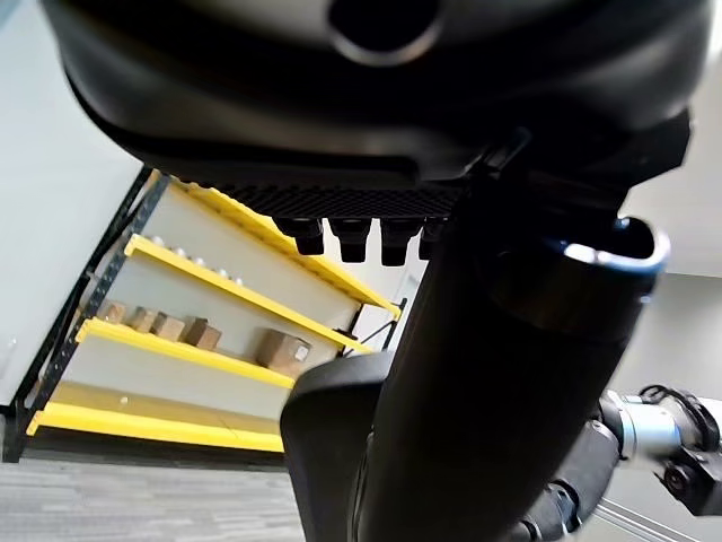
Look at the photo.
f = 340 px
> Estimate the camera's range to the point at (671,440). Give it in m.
0.341 metres
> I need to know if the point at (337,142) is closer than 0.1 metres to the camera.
yep
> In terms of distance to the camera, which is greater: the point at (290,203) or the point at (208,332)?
the point at (208,332)
